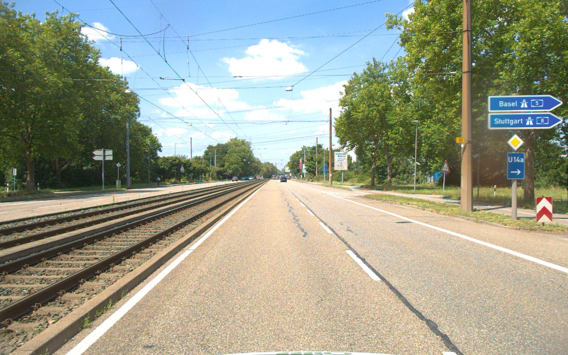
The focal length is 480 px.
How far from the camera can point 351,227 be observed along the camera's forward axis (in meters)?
14.9

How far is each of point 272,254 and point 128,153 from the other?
70873mm

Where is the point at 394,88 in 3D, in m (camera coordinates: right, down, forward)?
(11.34, -8.77, 51.27)

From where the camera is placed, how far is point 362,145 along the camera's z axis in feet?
203

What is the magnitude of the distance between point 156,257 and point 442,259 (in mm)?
5463

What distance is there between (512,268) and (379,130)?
45694mm

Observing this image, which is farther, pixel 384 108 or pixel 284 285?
pixel 384 108

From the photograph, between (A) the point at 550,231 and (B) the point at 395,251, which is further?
(A) the point at 550,231

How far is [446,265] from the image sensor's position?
8524 mm

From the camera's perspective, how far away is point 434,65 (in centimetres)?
2571

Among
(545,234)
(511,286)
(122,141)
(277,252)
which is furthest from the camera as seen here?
(122,141)

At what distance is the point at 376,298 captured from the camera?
6.13 m

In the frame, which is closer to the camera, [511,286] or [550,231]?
[511,286]

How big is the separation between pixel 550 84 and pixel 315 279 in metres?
16.0

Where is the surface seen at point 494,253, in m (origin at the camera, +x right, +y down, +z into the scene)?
(4.21, 1.55, 9.77)

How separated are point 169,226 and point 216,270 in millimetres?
8538

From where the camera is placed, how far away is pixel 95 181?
77.2 metres

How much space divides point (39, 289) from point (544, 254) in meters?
9.33

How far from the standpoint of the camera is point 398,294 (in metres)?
6.43

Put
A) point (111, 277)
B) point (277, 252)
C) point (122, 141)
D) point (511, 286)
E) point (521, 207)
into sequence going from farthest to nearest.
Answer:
point (122, 141)
point (521, 207)
point (277, 252)
point (111, 277)
point (511, 286)

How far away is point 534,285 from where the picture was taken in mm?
6931

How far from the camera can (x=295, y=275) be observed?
7.47 m

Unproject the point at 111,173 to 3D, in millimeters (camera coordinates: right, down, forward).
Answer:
(-27757, -207, 74810)
